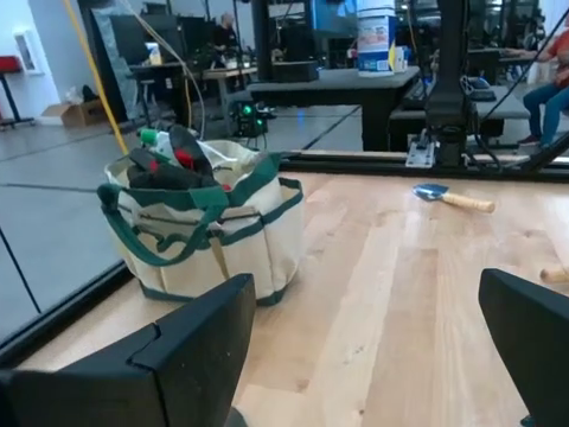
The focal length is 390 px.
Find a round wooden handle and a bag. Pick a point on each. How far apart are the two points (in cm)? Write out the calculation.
Round wooden handle: pixel (564, 274), depth ≈ 39.6 cm
Bag: pixel (177, 221), depth ≈ 31.1 cm
Offset in the image plane ≈ 37.2 cm
Depth offset = 39.6 - 31.1 = 8.5 cm
Distance = √(offset in the image plane² + depth offset²) = √(37.2² + 8.5²) = 38.2 cm
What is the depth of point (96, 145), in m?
4.804
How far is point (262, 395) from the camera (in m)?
0.292
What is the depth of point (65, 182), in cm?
350.6
